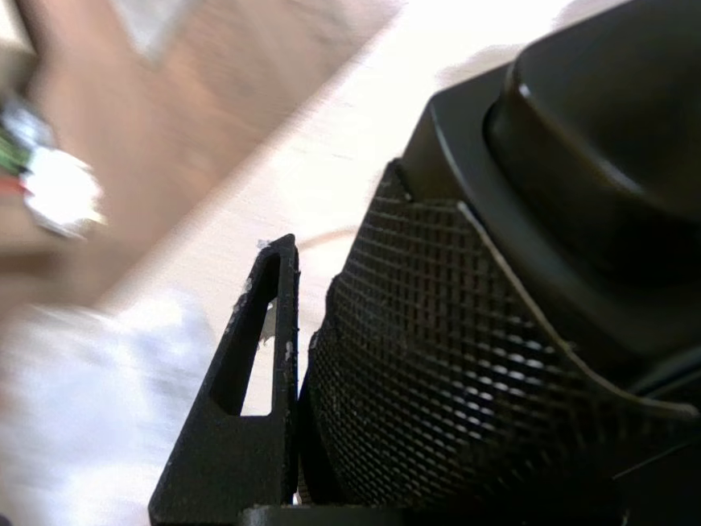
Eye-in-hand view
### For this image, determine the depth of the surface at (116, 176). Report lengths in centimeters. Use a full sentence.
The distance from the camera to the surface at (116, 176) is 207.6 cm.

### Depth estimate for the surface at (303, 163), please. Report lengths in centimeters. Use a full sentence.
The surface at (303, 163) has a depth from the camera of 47.7 cm.

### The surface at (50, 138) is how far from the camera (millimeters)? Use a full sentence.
Measured from the camera, the surface at (50, 138) is 2360 mm away.

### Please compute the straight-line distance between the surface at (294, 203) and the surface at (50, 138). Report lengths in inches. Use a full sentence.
The estimated distance from the surface at (50, 138) to the surface at (294, 203) is 93.8 in.

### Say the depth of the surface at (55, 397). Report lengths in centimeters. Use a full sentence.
The surface at (55, 397) has a depth from the camera of 65.3 cm.

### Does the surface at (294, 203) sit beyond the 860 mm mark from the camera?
Nope

